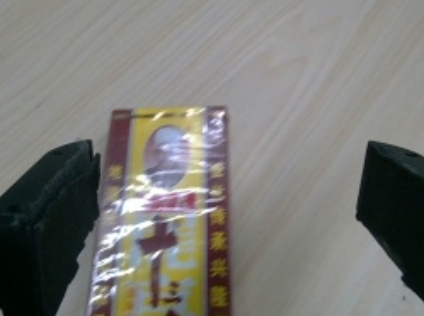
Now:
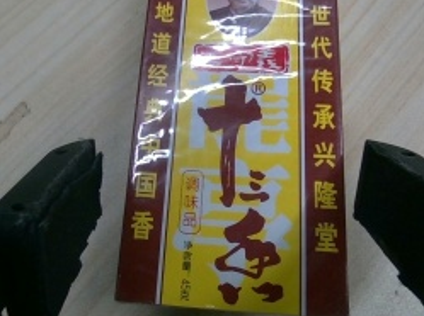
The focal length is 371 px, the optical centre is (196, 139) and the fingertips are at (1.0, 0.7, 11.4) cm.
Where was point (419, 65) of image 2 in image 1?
[290, 203]
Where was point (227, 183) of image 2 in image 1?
[155, 291]
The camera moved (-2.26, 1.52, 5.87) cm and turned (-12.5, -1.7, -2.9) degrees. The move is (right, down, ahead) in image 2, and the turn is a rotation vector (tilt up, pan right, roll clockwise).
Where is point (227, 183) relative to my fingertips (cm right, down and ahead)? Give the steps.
Match in image 1: (155, 291)
Lens distortion: small
Without the rotation = (155, 291) rotated by (12.5, 1.7, 2.9) degrees = (163, 201)
Disparity in x = 163 − 227 = -64 px
Pixels from centre = 163 − 196 = -33 px
Depth = (focal length × move right − pixels from centre × move ahead) ÷ disparity = (371 × (-2.26) − (-33) × 5.87) ÷ (-64) = (-838.46 − (-193.71)) ÷ (-64) = -644.75 ÷ (-64) = 10.1 cm
Right of the camera = (x − centre x) × depth ÷ focal length = (227 − 196) × 10.1 ÷ 371 = 0.8 cm
Down from the camera = (y − centre y) × depth ÷ focal length = (183 − 139) × 10.1 ÷ 371 = 1.2 cm
Offset = (right, down, depth) − fingertips = (0.8, 1.2, 10.1) − (1.0, 0.7, 11.4) = (-0.2, 0.5, -1.3) cm
Between the fingers? yes
